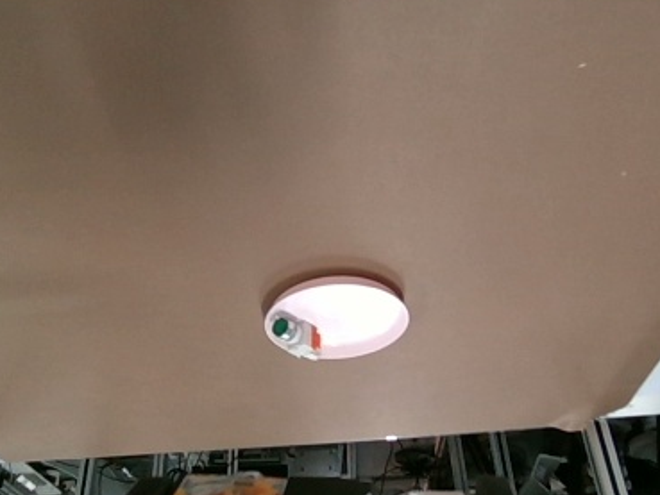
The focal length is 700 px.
Q1. What depth does the camera see the switch at pixel (x=297, y=336) at in cm? A rough figure will do. Say it as you would aloud.
A1. eighty-eight centimetres

Q2. Quick one: depth of the pink plate at pixel (x=346, y=313) in cm? A rough figure will do. Say it as you would aloud.
A2. eighty-six centimetres

Q3. Checking: how far is the pink plate at pixel (x=346, y=313) from the switch at pixel (x=297, y=336) in cm? A rough figure will do. Say it as you would aloud.
A3. seven centimetres

